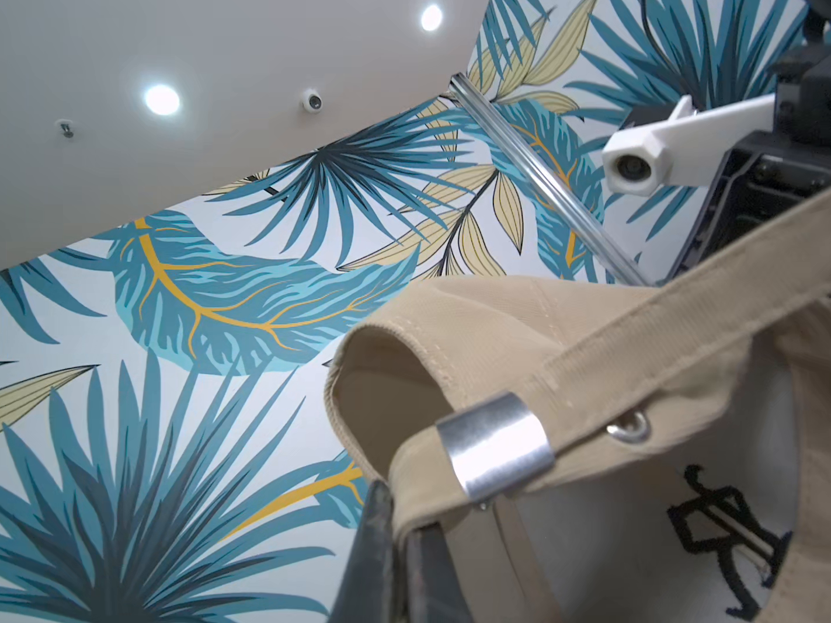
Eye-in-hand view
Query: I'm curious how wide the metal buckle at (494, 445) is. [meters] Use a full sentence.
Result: A grasp on the metal buckle at (494, 445) requires a jaw opening of about 0.020 meters.
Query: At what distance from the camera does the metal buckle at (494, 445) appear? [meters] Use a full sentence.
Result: The distance between the lens and the metal buckle at (494, 445) is 0.080 meters.
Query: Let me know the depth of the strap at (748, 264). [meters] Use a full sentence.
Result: Judging by eye, the strap at (748, 264) is 0.078 meters from the camera.
